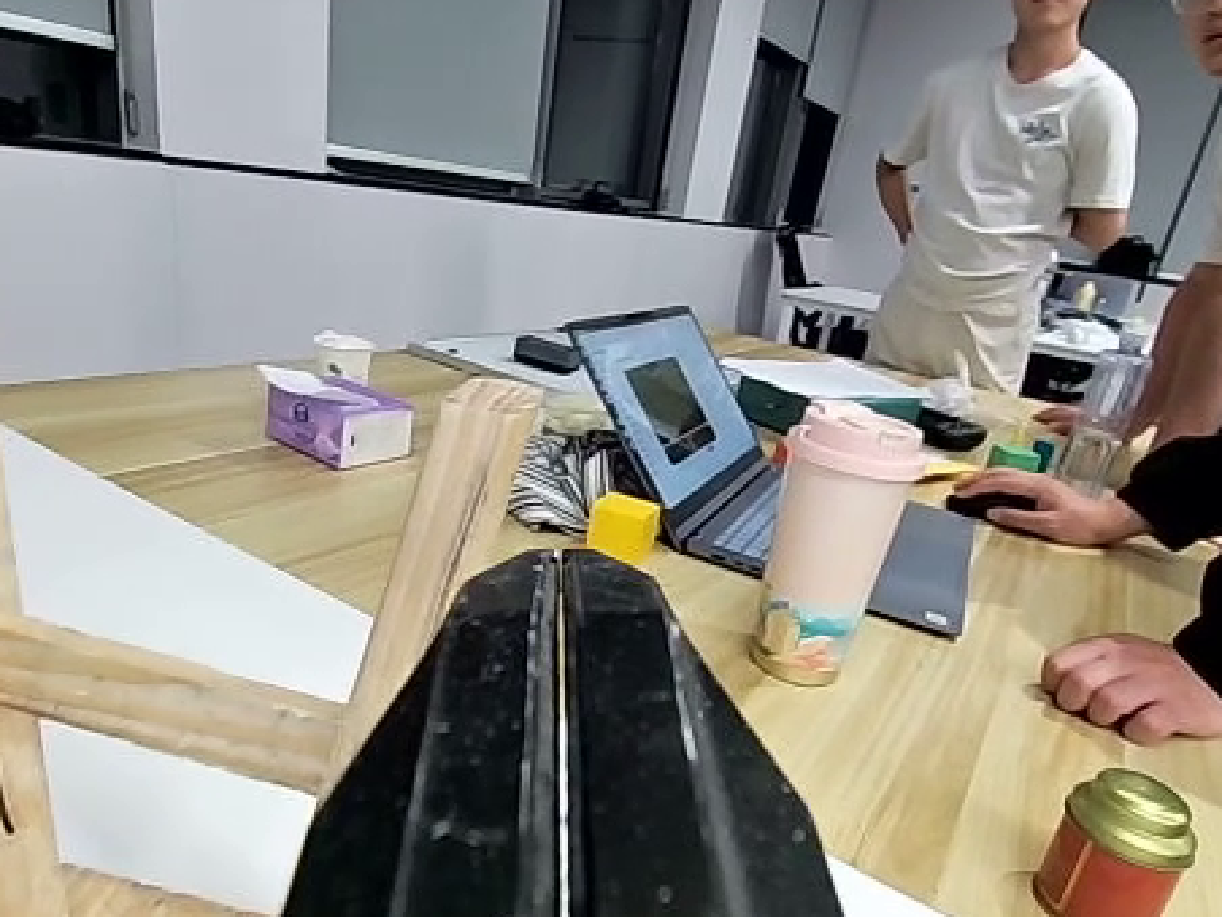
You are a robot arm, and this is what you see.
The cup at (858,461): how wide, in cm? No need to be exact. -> Probably around 7 centimetres.
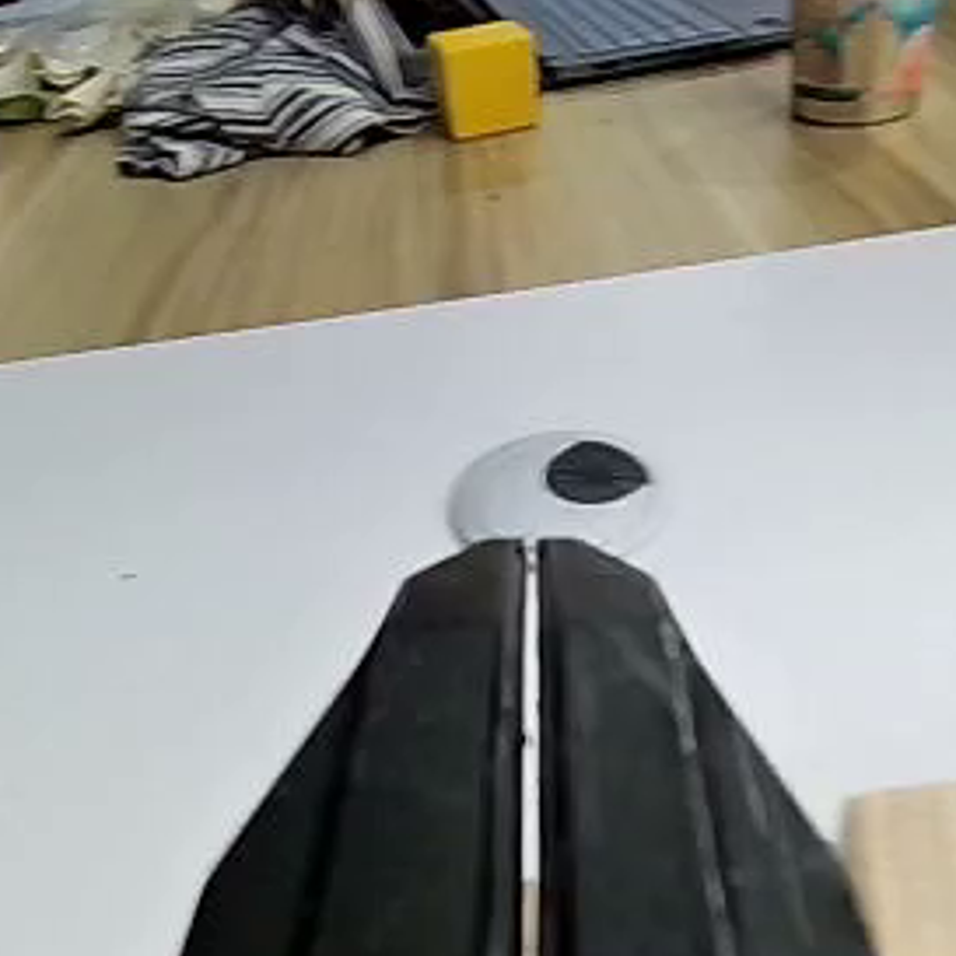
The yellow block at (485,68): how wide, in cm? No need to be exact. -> Probably around 5 centimetres.
